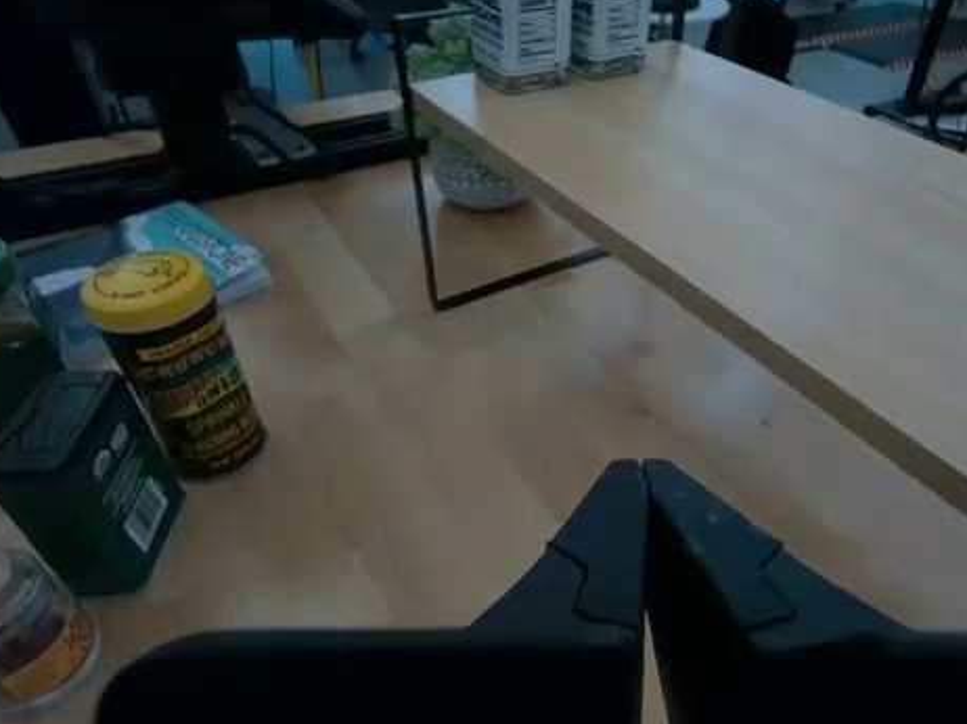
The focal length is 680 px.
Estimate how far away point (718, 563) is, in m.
0.070
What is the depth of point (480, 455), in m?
0.366
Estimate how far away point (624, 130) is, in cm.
33.4
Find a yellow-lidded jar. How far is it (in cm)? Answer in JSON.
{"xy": [149, 304], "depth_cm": 27.8}
